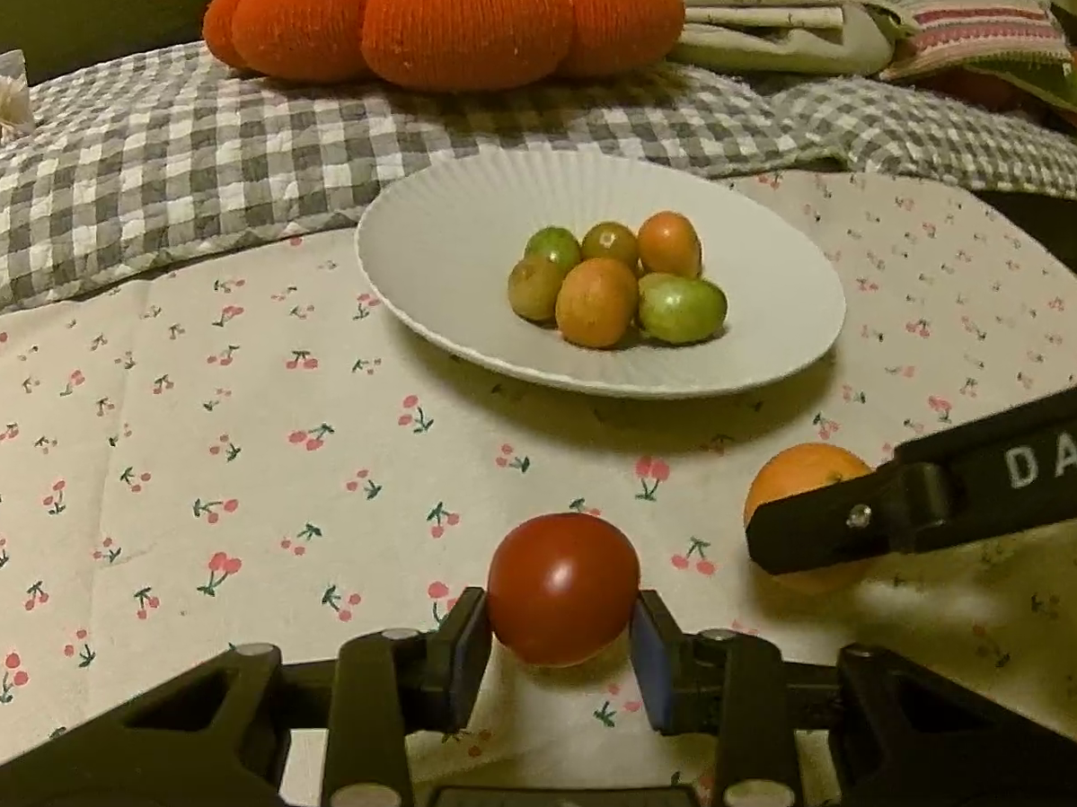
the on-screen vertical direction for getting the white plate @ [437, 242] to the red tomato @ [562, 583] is down
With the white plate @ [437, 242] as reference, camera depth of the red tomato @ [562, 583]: closer.
